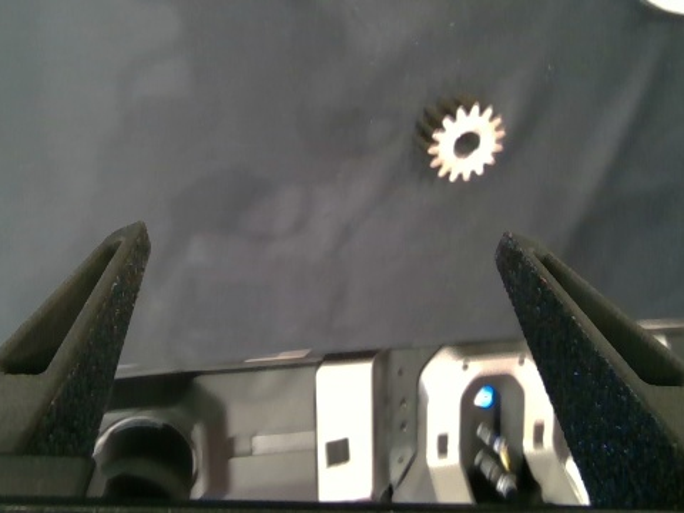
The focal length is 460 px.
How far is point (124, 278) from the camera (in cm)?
10.4
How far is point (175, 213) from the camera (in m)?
0.27
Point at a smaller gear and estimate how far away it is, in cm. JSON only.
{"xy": [463, 128], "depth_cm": 23.9}
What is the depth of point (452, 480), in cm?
44.5
